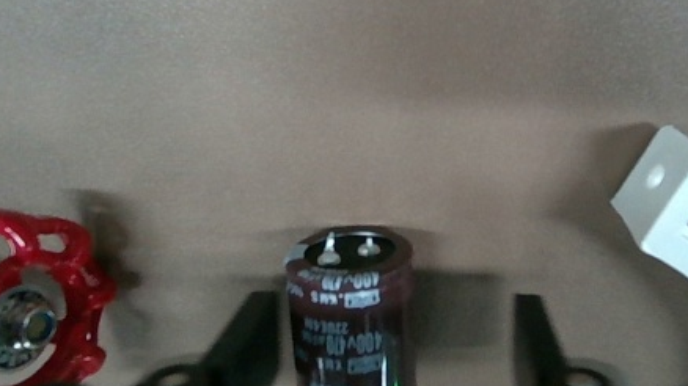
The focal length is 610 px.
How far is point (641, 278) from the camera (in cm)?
16.5
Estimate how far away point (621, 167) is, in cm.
15.8
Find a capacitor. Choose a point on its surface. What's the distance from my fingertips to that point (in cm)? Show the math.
Where the fingertips would meet: at (394, 343), depth ≈ 16.4 cm
Capacitor: at (349, 341), depth ≈ 13.6 cm
Forward = object depth − fingertip depth = 13.6 − 16.4 = -2.8 cm
Right of the fingertips ≈ -0.8 cm
Down from the fingertips ≈ -1.1 cm
Total distance = √(forward² + right² + down²) = √((-2.8)² + (-0.8)² + (-1.1)²) = 3.1 cm
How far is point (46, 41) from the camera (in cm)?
14.9
